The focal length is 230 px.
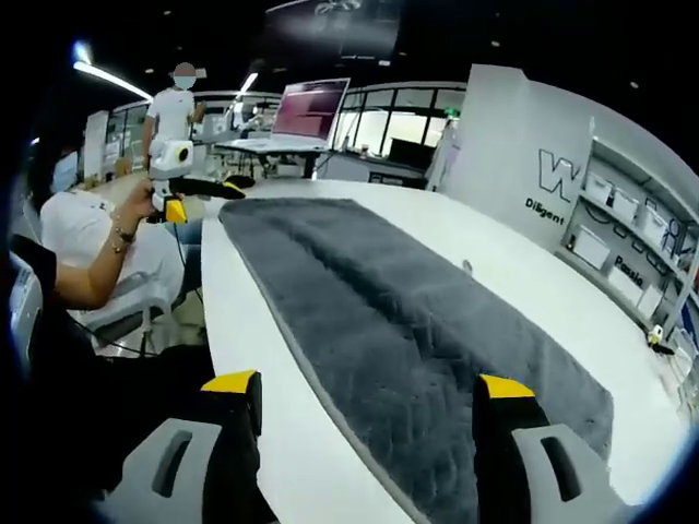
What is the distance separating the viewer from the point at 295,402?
138 mm

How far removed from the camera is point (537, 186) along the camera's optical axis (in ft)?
6.33

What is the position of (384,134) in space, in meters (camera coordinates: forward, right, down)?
(4.147, 0.441, -2.822)

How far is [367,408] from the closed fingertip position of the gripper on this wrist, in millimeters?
41

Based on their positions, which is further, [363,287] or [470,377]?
[363,287]

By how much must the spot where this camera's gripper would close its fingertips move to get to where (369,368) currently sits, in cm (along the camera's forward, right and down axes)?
(4.3, -0.6, 2.0)

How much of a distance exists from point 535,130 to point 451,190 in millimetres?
1407

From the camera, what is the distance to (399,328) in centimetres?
21.6

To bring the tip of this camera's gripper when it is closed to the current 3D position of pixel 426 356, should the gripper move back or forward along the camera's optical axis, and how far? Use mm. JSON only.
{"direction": "forward", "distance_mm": 61}

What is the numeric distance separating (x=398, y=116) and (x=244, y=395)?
490.8cm

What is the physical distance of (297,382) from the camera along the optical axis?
5.99 inches

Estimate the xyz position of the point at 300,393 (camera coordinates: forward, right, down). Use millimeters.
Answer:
(145, -45, 87)

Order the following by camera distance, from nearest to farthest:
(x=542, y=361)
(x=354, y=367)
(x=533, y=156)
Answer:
(x=354, y=367)
(x=542, y=361)
(x=533, y=156)

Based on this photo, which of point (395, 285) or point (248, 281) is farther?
point (395, 285)

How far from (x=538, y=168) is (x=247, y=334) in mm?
2940

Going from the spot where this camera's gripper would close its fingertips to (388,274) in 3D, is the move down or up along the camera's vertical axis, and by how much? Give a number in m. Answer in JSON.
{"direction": "up", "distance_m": 0.052}

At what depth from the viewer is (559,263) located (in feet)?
2.24

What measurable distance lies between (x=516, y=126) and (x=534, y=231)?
1286 millimetres

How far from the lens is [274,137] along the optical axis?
72.8 centimetres

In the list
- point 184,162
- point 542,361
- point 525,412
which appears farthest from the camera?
point 184,162

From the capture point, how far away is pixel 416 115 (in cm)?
349.9

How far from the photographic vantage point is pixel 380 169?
2392 millimetres

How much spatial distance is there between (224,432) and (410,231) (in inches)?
18.60

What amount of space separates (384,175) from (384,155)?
6.858 ft

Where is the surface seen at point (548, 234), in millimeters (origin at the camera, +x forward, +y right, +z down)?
(1949, 2066, -424)

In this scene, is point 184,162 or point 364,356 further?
point 184,162

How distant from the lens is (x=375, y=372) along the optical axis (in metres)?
0.17
